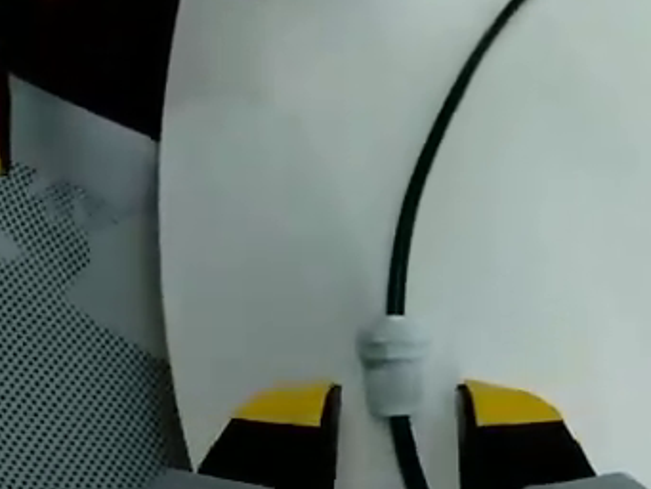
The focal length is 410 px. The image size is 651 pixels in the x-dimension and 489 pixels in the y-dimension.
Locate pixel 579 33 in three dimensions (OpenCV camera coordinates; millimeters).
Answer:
(133, -110, 162)

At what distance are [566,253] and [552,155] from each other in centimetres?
4.4

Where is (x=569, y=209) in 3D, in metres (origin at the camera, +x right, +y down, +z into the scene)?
(0.093, -0.011, 0.134)

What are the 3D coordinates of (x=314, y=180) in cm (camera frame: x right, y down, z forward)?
(-0.5, -2.9, 18.2)

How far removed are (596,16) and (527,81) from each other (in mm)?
74

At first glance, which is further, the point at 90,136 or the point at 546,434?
the point at 90,136

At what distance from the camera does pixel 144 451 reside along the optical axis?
16.4 cm

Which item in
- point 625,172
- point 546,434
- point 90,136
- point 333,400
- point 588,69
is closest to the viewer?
point 546,434

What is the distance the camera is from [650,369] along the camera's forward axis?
10.2cm

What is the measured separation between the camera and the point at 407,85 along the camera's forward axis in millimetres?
185

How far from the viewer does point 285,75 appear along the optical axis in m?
0.220

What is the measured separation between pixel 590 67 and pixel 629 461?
0.579ft

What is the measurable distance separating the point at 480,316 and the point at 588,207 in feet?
0.200

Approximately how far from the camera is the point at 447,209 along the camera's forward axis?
154 mm

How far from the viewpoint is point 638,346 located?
4.19 inches

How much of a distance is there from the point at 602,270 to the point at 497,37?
13.5 centimetres

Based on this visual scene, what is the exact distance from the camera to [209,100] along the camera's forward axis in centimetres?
23.6

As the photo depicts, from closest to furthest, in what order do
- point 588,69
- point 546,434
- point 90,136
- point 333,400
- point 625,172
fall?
point 546,434, point 333,400, point 625,172, point 588,69, point 90,136

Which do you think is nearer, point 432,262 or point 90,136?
point 432,262

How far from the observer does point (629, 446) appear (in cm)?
9.5

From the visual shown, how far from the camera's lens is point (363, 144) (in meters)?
0.180

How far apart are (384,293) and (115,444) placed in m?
0.148

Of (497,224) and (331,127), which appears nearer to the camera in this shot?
(497,224)
